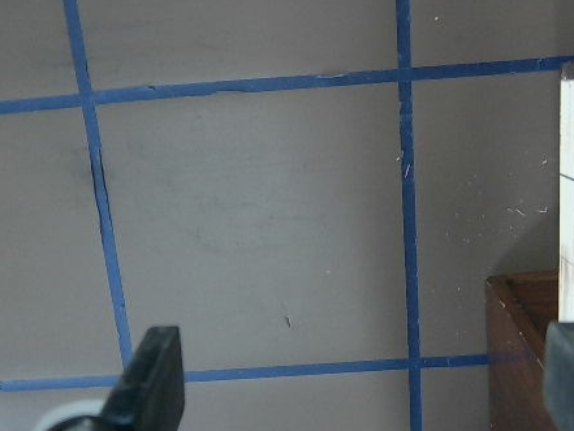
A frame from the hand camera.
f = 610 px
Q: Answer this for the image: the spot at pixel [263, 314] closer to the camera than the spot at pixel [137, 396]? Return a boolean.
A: false
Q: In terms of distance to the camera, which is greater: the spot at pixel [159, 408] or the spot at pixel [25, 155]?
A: the spot at pixel [25, 155]
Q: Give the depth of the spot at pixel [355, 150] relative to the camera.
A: 45.7 centimeters
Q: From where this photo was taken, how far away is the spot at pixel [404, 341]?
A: 50.0 centimeters
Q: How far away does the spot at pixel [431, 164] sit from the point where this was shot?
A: 45.6 centimeters
